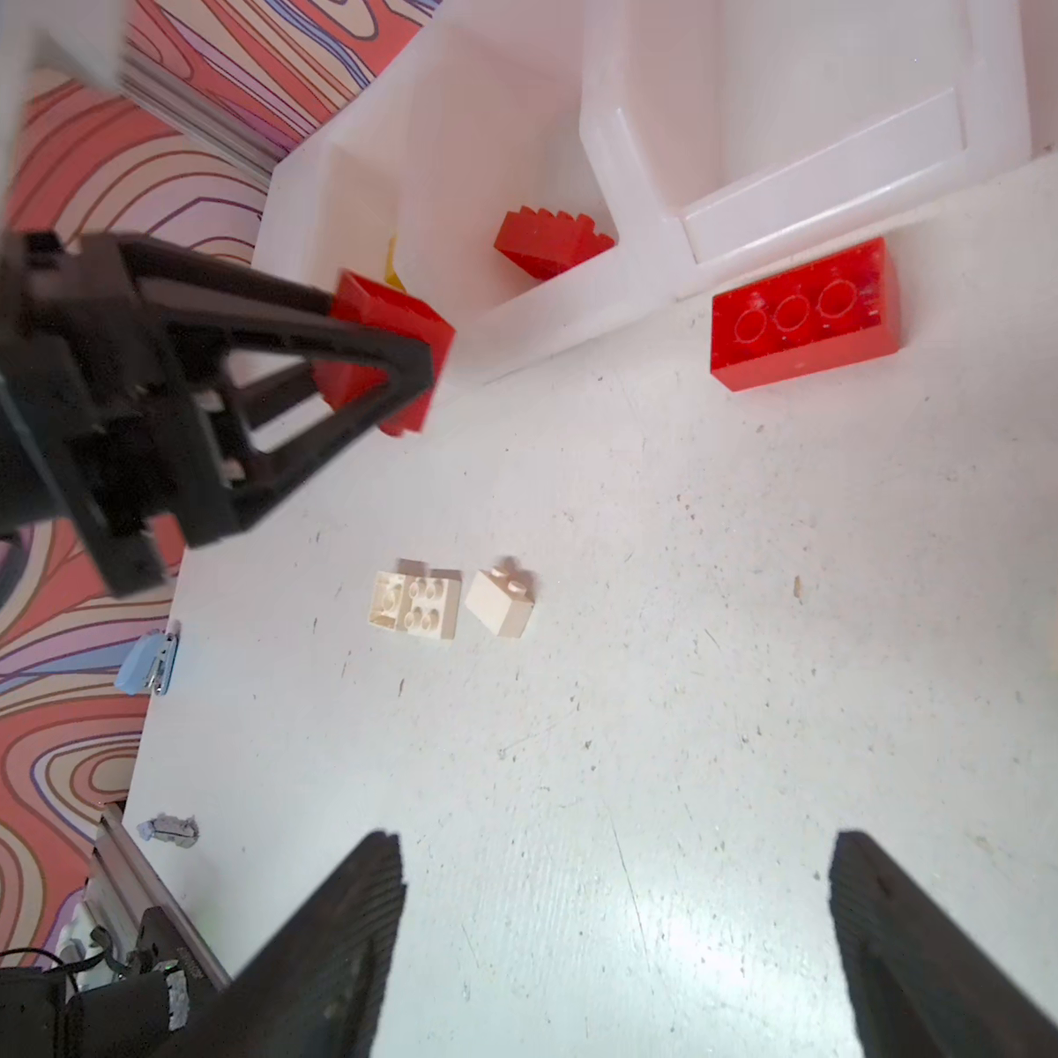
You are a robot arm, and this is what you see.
From one end to the other, the long red lego at 814,317 is roughly 0.066 meters.
